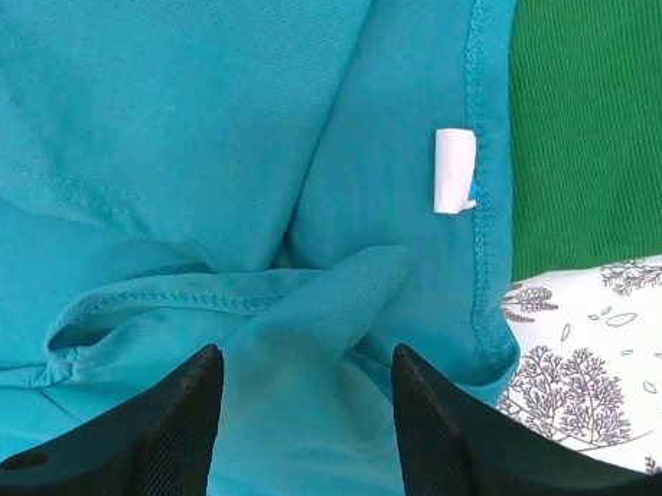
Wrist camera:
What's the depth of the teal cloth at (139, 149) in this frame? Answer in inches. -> 7.6 in.
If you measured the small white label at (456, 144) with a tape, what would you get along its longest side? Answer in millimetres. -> 26 mm.
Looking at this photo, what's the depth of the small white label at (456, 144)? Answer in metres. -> 0.174 m.
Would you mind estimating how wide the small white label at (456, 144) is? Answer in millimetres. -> 11 mm.
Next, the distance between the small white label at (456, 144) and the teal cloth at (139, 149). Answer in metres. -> 0.105 m.
